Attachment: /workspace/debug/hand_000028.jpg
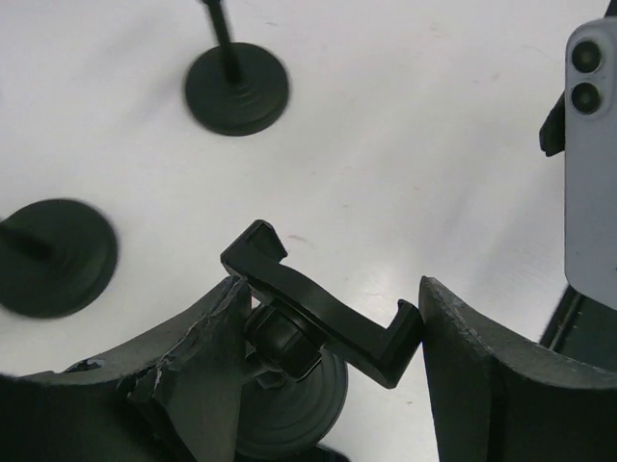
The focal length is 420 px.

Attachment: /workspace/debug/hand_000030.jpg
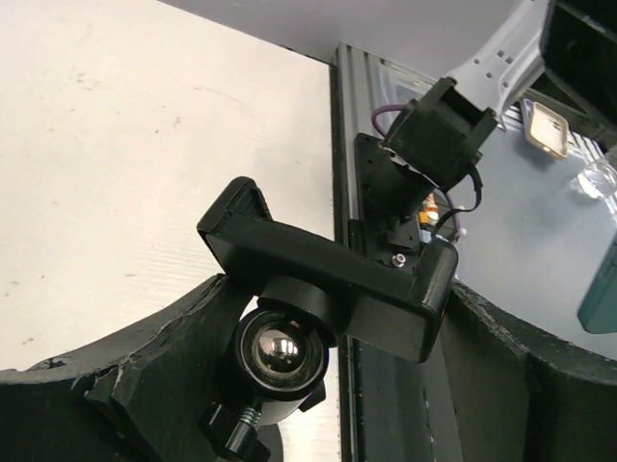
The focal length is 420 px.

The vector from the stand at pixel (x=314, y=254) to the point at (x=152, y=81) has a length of 40.0 centimetres.
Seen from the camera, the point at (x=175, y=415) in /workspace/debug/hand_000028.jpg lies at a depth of 7.3 centimetres.
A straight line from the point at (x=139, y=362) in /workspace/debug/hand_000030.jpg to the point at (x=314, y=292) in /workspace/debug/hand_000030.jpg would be 4.6 centimetres long.
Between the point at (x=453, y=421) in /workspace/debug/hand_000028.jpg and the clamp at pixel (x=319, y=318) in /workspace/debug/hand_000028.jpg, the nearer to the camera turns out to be the point at (x=453, y=421) in /workspace/debug/hand_000028.jpg.
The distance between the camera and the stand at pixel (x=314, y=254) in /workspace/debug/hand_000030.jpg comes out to 11.1 centimetres.
